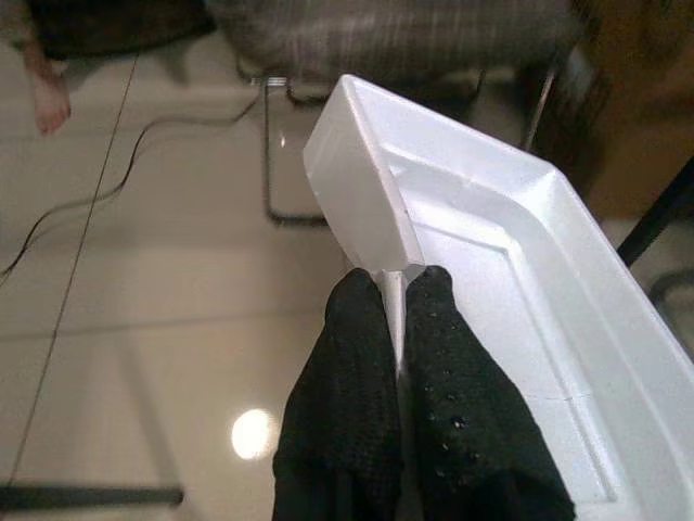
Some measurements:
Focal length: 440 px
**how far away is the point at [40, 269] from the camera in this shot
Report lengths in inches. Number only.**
37

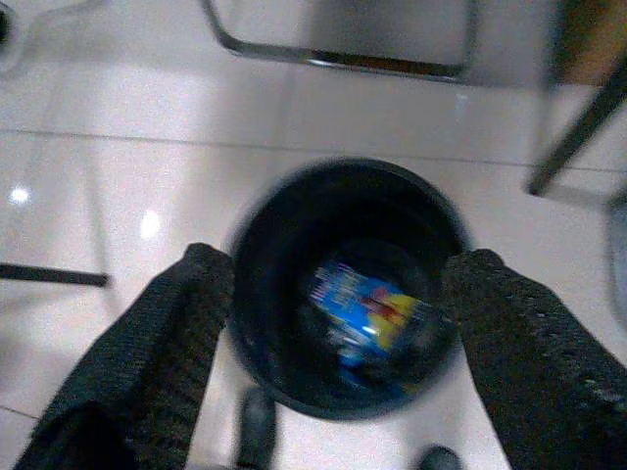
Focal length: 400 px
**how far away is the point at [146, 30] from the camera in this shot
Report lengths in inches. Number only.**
35

